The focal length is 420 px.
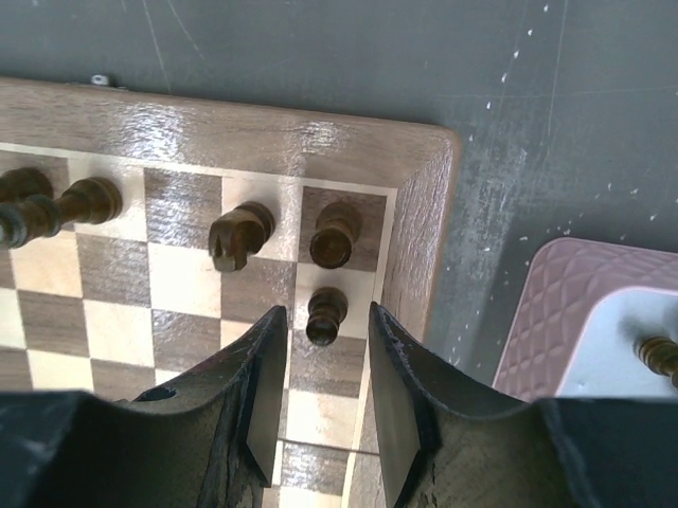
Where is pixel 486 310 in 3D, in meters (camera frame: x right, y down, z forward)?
(0.067, 0.024, 0.188)

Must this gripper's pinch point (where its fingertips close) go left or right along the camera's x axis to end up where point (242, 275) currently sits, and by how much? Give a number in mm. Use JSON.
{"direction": "left", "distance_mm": 35}

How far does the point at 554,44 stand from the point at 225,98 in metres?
0.127

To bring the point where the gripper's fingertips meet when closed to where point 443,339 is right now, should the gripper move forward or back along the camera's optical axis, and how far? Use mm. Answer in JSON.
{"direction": "forward", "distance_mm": 46}

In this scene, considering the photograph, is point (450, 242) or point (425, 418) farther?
point (450, 242)

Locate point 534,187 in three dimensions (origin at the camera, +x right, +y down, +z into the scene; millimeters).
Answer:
(80, -28, 168)

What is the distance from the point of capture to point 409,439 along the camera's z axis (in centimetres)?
7.2

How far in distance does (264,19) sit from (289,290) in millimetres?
105

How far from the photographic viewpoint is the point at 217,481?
6.3 cm

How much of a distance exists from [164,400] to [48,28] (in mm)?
176

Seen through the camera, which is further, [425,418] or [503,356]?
[503,356]

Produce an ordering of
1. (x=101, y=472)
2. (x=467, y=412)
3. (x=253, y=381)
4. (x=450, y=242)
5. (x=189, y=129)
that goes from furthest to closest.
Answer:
(x=450, y=242) → (x=189, y=129) → (x=253, y=381) → (x=467, y=412) → (x=101, y=472)

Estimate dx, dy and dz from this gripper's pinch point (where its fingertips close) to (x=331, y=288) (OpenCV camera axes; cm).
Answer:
(0.1, -0.8, 1.3)

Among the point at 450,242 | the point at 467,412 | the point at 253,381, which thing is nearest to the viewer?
the point at 467,412

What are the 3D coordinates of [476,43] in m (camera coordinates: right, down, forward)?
(0.051, -0.080, 0.153)

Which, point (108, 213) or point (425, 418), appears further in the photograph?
point (108, 213)

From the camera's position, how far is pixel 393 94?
16.2 centimetres

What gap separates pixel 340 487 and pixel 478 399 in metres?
0.154

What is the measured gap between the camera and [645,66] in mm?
150

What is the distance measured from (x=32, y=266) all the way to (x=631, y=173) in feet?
0.818

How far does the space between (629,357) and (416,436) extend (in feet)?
0.567

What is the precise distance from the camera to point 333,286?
16.3 centimetres

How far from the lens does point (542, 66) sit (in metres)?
0.153

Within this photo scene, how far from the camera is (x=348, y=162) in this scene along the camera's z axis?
147mm

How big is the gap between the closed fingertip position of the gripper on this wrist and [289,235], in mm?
34

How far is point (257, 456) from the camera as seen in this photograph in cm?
8.9

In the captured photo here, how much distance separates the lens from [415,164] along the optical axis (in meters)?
0.146
